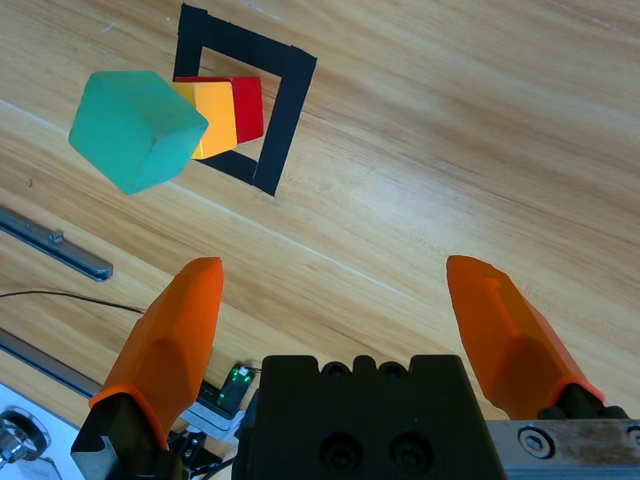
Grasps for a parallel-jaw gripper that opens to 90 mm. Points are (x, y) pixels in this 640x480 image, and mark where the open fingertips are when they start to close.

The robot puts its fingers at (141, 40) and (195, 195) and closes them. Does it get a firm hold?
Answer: Yes

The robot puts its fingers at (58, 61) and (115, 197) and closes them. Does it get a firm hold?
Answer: No

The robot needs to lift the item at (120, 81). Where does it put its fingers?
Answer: [[138, 45], [184, 198]]

